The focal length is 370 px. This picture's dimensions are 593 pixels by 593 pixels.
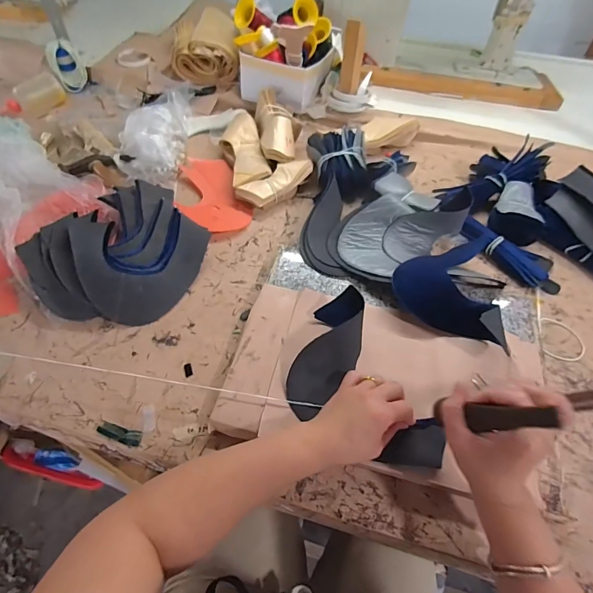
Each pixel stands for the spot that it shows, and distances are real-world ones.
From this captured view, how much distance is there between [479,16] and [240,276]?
1498mm

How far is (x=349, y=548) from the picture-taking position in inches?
21.95

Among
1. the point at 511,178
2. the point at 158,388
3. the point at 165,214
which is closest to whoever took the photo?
the point at 158,388

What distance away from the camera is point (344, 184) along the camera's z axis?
67.9 cm

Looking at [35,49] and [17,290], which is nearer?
[17,290]

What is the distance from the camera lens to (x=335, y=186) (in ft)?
2.09

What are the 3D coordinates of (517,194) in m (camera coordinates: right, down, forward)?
(0.383, -0.176, 0.646)

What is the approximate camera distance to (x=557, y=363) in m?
0.52

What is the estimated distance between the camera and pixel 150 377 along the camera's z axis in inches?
19.14

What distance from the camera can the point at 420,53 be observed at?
3.284 feet

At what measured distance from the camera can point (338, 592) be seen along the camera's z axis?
1.630 ft

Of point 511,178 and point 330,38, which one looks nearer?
point 511,178

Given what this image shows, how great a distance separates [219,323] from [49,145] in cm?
55.9

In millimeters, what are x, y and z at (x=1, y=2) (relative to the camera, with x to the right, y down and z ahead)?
(-846, -843, 1073)

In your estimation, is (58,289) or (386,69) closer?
(58,289)

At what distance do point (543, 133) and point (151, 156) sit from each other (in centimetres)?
81.7

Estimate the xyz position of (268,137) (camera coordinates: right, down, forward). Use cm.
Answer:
(-5.4, -31.0, 72.8)

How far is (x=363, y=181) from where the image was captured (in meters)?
0.69

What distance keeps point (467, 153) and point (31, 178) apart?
827mm

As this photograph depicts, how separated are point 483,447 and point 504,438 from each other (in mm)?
21

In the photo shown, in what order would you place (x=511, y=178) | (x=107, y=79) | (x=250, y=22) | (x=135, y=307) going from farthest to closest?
(x=107, y=79) → (x=250, y=22) → (x=511, y=178) → (x=135, y=307)

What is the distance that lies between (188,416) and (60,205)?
474 mm

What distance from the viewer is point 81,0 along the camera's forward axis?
1.18 meters
